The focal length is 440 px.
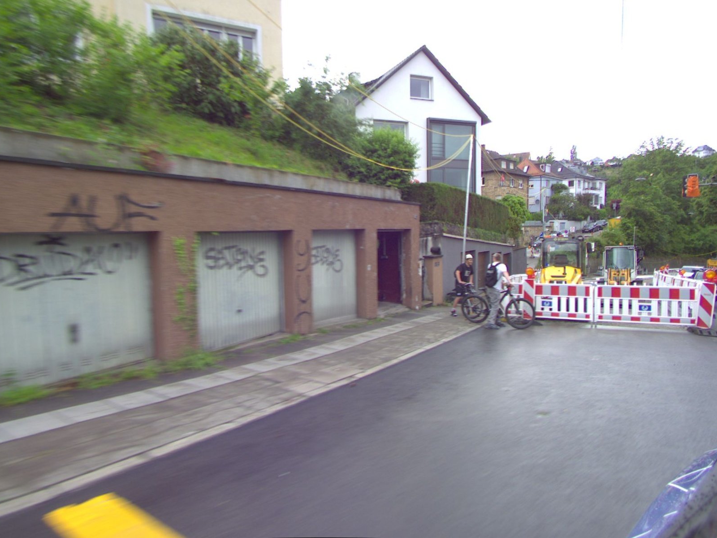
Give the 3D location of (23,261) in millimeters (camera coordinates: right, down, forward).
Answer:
(-3858, -78, 4849)

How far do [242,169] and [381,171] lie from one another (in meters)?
9.64

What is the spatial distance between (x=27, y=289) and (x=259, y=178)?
442 cm

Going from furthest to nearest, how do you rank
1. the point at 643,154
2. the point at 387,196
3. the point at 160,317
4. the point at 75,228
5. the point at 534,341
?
the point at 643,154
the point at 387,196
the point at 534,341
the point at 160,317
the point at 75,228

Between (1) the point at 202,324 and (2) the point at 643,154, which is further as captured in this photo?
(2) the point at 643,154

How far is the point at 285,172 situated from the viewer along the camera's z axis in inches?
355

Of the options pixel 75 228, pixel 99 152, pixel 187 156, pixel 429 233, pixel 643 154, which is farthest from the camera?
pixel 643 154

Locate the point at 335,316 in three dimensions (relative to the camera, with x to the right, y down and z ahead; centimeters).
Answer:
(-54, 107, 1043)

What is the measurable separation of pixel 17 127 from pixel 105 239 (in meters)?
1.58

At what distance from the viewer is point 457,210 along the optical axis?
61.8 feet

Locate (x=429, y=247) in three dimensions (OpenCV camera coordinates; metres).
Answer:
(2.57, -0.76, 16.48)

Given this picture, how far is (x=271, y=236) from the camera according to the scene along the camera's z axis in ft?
27.8

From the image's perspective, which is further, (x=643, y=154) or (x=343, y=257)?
(x=643, y=154)

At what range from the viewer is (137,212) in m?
5.70

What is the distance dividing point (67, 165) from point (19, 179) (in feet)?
1.70

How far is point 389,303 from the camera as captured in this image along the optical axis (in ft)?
46.1

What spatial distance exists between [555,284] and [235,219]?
8958 millimetres

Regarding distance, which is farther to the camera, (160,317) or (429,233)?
(429,233)

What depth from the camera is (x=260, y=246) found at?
26.9ft

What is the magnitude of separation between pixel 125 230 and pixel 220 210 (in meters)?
1.62

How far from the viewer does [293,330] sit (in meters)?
8.69

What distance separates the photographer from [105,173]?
532cm

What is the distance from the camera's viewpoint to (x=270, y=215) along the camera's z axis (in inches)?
310
